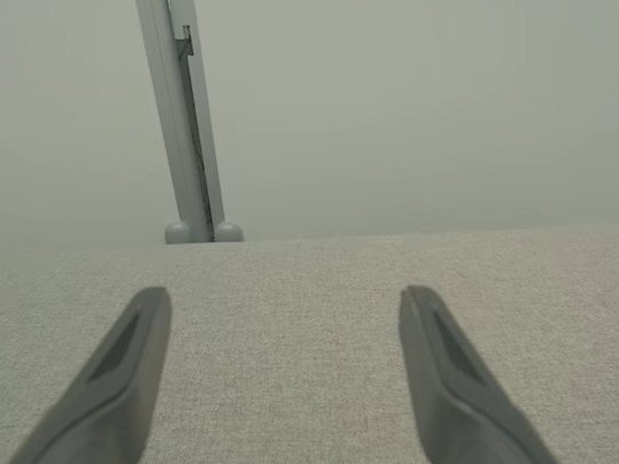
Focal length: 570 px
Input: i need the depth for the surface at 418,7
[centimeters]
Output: About 66.8 cm
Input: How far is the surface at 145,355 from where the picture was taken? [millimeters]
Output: About 88 mm
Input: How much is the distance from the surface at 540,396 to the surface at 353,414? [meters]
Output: About 0.096 m
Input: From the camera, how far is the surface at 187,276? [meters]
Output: About 0.420 m
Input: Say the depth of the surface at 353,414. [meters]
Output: About 0.279 m
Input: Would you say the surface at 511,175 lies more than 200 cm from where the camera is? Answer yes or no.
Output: No
